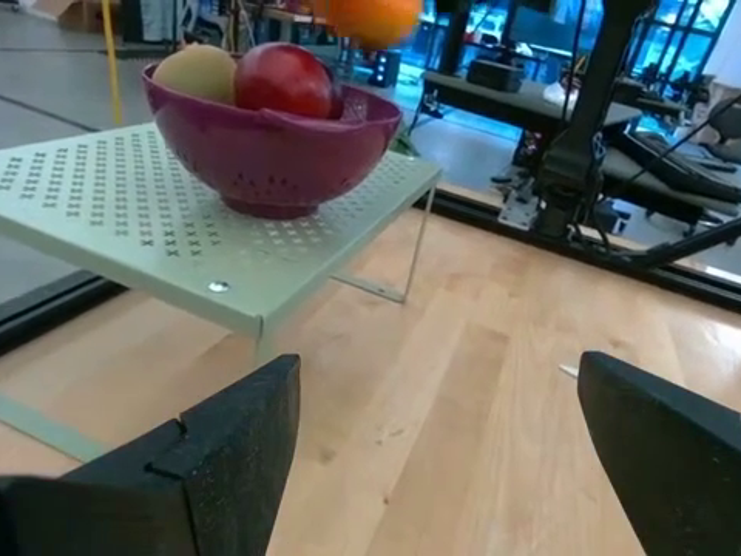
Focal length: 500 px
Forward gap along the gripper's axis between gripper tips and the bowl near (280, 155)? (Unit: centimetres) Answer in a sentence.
It's 15 cm.

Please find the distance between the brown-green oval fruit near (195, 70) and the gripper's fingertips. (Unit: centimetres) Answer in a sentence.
It measures 23 cm.

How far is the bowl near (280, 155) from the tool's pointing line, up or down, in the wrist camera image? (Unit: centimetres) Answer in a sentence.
Offset is 3 cm up.

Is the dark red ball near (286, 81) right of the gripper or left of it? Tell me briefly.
My answer: left.

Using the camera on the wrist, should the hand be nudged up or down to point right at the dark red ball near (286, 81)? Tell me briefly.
Up from the camera's view.

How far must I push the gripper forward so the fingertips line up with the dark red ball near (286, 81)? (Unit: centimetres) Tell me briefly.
Something like 16 cm.

